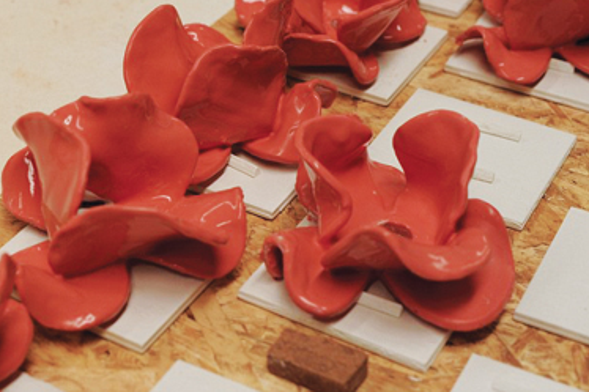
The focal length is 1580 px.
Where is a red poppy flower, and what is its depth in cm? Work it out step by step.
Location: (133, 213)
Opposite edges: (13, 257), (240, 191)
Apparent span = √((240 - 13)² + (257 - 191)²) = 236 px
Actual span ≈ 11.1 cm
Depth = focal length × actual span / apparent span = 1580 × 11.1 / 236 = 74.3 cm
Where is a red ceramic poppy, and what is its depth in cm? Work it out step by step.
Location: (396, 224)
Opposite edges: (298, 189), (512, 262)
Apparent span = √((512 - 298)² + (262 - 189)²) = 226 px
Actual span ≈ 10.6 cm
Depth = focal length × actual span / apparent span = 1580 × 10.6 / 226 = 74.1 cm
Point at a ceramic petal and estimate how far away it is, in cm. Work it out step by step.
Location: (156, 235)
Opposite edges: (49, 246), (244, 227)
Apparent span = √((244 - 49)² + (246 - 227)²) = 196 px
Actual span ≈ 9.0 cm
Depth = focal length × actual span / apparent span = 1580 × 9.0 / 196 = 72.6 cm
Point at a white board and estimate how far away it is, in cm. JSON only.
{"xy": [544, 88], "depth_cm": 88.5}
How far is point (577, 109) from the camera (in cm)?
87.6
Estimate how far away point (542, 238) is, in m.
0.773
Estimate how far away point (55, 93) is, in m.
0.911
